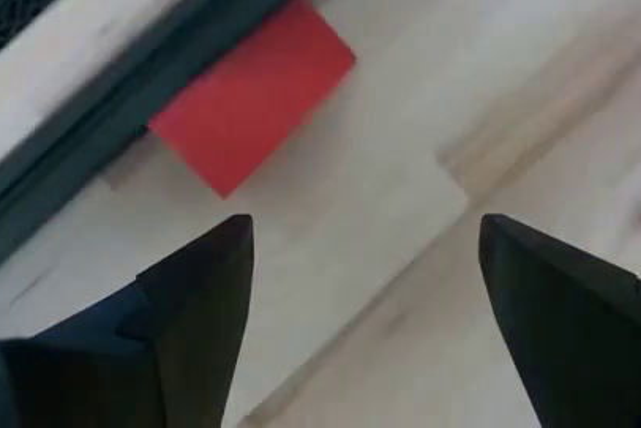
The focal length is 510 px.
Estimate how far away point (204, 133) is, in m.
0.145
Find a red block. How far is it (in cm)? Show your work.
Location: (234, 114)
Endpoints: (223, 59), (290, 130)
Size in the image = √((290 − 223)² + (130 − 59)²) = 98 px
Real size ≈ 2.9 cm
Distance from the camera = focal length × real size / size in the image = 510 × 2.9 / 98 = 15.1 cm
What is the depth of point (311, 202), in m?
0.176
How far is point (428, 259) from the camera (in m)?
0.185
